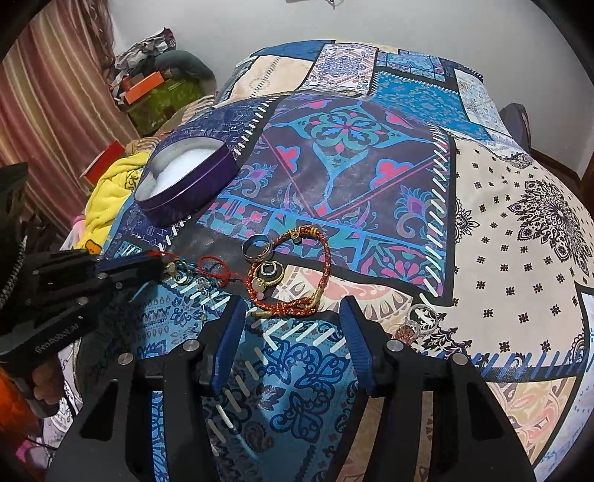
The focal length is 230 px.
How wide does the hand have to open to take the jewelry at pixel <258, 238>? Roughly is fine.
21 millimetres
